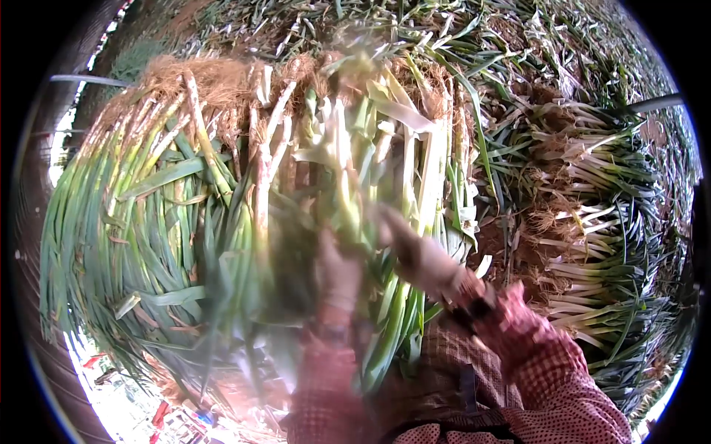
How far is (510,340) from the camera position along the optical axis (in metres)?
0.24

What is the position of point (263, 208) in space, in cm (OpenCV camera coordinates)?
(-19.2, -5.3, 40.8)

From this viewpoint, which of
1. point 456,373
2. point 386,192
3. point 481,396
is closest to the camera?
point 481,396

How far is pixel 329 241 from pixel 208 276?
0.30 m

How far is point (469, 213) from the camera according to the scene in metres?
0.56

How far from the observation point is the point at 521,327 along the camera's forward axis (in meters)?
0.23

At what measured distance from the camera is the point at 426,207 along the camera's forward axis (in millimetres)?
469

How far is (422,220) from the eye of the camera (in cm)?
46.0

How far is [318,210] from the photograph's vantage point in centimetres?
47.9

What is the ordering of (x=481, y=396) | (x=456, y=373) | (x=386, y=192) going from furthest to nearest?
(x=386, y=192) → (x=456, y=373) → (x=481, y=396)

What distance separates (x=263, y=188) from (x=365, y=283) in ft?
0.86

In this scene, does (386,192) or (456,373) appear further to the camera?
(386,192)

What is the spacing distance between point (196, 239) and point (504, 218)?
1.07 meters

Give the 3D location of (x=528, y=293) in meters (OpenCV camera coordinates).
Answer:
(0.631, 0.221, 0.686)

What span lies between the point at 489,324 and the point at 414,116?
44.4cm

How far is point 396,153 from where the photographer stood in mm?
519

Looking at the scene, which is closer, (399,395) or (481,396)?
(481,396)

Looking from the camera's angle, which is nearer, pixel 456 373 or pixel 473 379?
pixel 473 379

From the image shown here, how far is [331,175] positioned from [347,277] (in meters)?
0.23

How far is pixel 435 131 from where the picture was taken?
473 millimetres

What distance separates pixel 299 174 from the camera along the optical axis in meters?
0.48

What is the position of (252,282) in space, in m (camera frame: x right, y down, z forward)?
(-0.213, 0.088, 0.395)

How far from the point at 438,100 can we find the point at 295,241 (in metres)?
0.48
